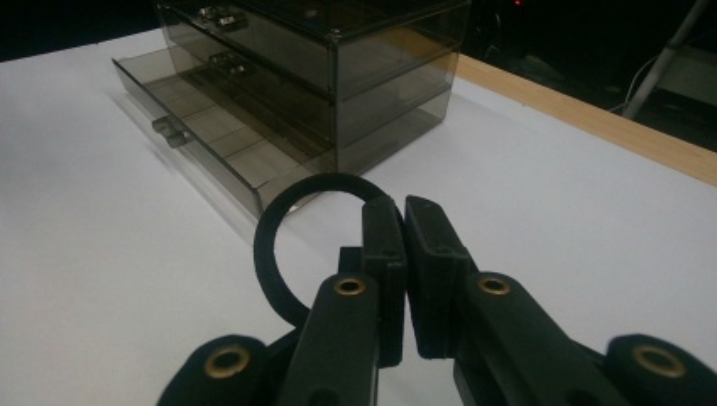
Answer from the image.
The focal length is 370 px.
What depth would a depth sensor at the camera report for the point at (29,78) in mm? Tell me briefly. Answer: 355 millimeters or so.
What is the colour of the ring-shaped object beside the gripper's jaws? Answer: Black
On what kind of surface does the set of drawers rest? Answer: A white tabletop
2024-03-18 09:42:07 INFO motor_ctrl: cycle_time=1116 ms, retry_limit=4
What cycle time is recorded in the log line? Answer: 1116 ms
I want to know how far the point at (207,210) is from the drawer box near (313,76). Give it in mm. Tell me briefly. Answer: Roughly 112 millimeters in a straight line.
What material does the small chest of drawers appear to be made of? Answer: Transparent tinted plastic
